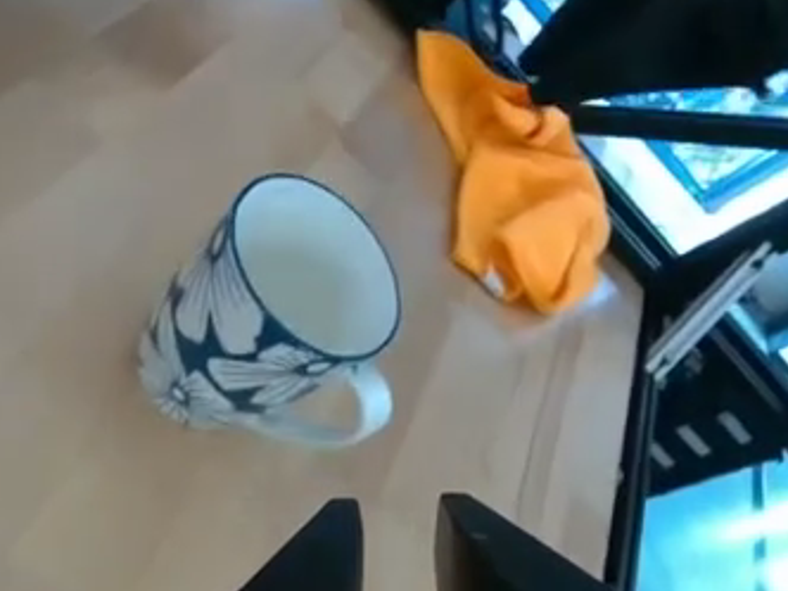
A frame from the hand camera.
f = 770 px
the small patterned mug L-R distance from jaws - Left 0.024 m
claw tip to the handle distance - 0.200 m
